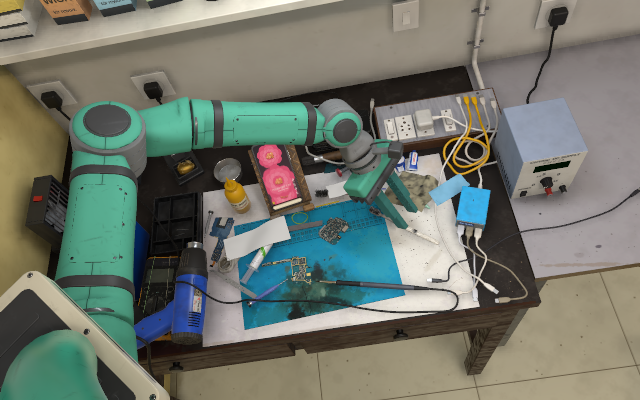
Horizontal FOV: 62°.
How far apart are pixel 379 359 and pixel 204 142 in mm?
1174

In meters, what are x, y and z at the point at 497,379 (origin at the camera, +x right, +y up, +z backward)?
(0.567, -0.573, -1.699)

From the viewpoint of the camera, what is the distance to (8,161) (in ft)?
3.831

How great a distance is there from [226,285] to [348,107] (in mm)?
487

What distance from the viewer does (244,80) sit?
1331 mm

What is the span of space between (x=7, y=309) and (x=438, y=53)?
1125 mm

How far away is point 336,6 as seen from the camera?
1.164 metres

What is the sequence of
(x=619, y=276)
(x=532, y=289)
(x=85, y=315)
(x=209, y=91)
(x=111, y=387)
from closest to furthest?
1. (x=111, y=387)
2. (x=85, y=315)
3. (x=532, y=289)
4. (x=209, y=91)
5. (x=619, y=276)

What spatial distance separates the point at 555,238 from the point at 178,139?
78.2cm

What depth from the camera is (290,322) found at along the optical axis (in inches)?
43.32

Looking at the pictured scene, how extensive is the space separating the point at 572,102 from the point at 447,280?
549 millimetres

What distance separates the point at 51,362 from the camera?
33.8cm

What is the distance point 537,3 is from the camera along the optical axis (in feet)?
3.991

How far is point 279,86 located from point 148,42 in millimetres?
334

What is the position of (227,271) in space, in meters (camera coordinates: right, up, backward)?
(-0.202, -0.156, -1.164)

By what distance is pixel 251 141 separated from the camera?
35.29 inches

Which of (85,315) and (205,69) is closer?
(85,315)

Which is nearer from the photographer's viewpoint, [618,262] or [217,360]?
[618,262]

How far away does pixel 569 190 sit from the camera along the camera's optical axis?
1.155 meters

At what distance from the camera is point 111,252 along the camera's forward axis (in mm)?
667

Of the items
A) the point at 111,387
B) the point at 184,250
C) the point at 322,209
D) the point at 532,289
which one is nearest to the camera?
the point at 111,387

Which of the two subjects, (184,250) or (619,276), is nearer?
(184,250)

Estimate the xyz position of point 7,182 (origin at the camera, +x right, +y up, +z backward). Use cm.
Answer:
(-67.7, 3.8, -115.3)
